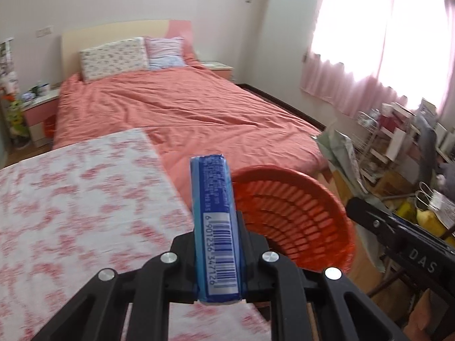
Operator: Judging by the image, how wide do you think the small blue packet at (214, 210) is?
Robot: To grasp the small blue packet at (214, 210), the gripper must open about 0.018 m.
Operator: At what distance from the camera does the small blue packet at (214, 210) appear?
Robot: The small blue packet at (214, 210) sits 0.087 m from the camera.
